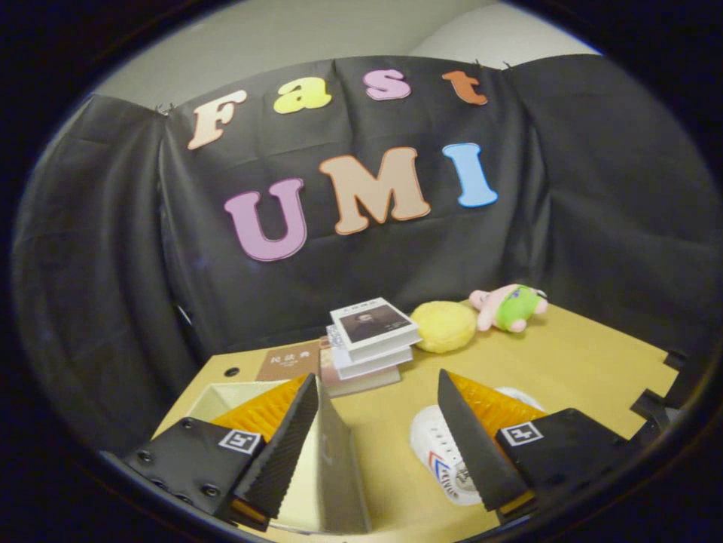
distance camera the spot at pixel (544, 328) About 0.474 m.
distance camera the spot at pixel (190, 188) About 0.757 m.
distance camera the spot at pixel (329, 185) About 0.836 m.
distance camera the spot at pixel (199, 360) About 0.818 m.
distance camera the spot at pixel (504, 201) About 0.879 m.
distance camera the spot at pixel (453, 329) About 0.520 m.
